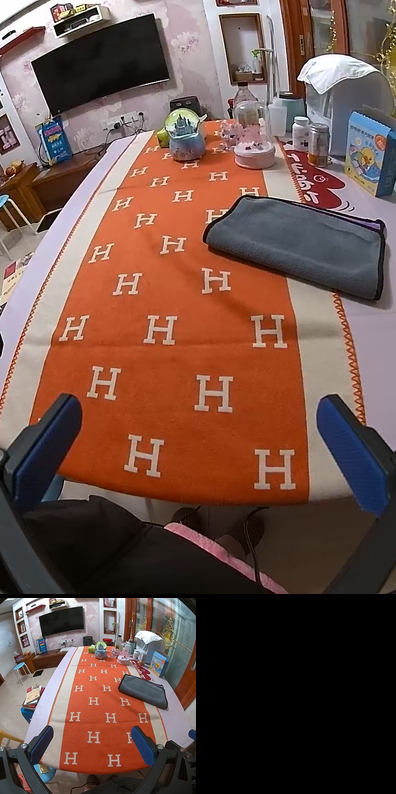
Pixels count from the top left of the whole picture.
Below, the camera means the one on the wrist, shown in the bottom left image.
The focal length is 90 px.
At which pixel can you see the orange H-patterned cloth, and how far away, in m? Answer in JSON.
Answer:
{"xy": [99, 703], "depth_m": 0.428}

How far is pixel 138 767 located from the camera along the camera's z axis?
0.767 feet

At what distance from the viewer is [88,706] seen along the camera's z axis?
0.416 metres

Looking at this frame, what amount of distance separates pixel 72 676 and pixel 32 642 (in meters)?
2.438

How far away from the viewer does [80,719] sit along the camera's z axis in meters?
0.367

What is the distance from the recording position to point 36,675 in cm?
193.1

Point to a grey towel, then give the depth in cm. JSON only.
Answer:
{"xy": [143, 691], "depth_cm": 47.4}

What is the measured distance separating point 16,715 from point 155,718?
75.35 inches

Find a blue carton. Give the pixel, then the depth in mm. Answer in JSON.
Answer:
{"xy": [159, 664], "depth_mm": 574}

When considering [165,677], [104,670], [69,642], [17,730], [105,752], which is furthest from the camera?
[69,642]

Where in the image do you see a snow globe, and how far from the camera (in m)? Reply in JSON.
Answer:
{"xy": [100, 650], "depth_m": 0.711}

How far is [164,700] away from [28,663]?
106.42 inches

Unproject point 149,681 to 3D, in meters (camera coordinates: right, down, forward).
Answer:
(0.349, -0.102, 0.556)

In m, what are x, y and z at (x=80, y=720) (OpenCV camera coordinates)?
(-0.070, 0.101, 0.365)

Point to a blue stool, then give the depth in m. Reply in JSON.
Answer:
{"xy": [19, 667], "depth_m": 1.419}

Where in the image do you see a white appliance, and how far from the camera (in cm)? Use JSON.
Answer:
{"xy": [149, 643], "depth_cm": 59.4}

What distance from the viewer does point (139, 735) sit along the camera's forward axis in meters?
0.091

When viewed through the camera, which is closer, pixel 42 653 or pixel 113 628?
pixel 113 628

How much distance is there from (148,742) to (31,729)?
0.434 meters

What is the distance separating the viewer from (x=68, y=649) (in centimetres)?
194.8

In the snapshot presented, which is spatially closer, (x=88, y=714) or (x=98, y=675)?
(x=88, y=714)

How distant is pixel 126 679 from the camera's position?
0.537 meters

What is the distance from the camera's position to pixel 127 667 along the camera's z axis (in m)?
0.674
